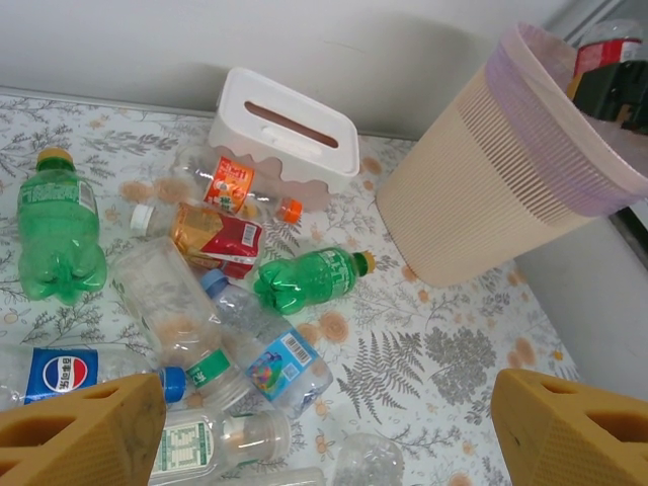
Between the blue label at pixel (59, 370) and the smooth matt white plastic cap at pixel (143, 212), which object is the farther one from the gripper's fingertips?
The smooth matt white plastic cap.
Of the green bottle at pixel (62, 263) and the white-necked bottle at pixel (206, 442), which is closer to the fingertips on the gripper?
The white-necked bottle.
